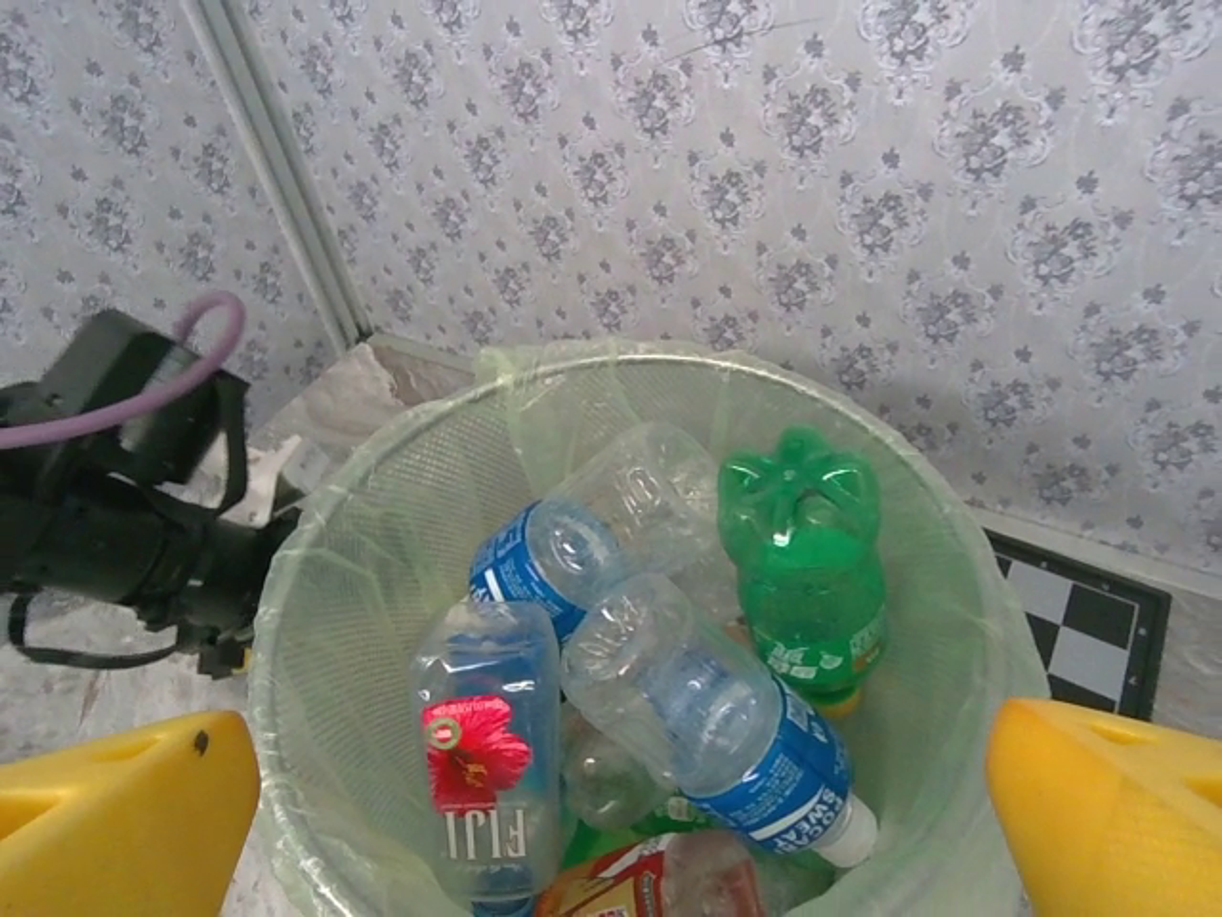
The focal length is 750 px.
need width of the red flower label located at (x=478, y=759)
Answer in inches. About 1.5 inches
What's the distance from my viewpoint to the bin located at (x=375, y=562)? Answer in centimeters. About 33.0 centimeters
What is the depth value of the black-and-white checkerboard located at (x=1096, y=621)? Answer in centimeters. About 49.7 centimeters
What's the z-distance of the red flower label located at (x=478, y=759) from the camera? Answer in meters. About 0.287 meters
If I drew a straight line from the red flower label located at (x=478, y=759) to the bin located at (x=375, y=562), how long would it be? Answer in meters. About 0.098 meters
